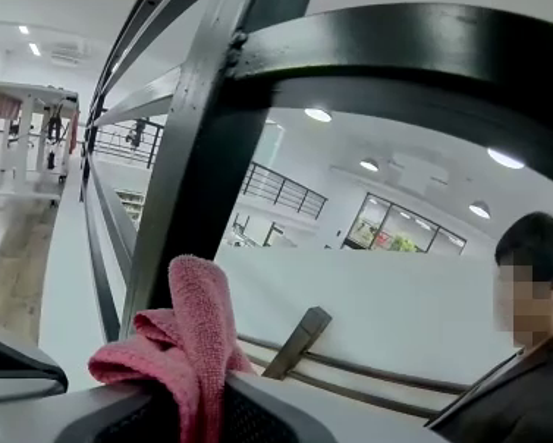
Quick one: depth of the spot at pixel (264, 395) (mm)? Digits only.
72
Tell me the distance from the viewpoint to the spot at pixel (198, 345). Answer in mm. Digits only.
82
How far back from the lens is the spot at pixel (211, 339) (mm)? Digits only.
86
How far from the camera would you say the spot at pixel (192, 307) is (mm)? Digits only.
89
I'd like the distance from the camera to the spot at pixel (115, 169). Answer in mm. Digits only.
2990
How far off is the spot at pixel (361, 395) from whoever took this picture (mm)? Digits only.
1099
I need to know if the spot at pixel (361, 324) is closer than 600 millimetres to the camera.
no
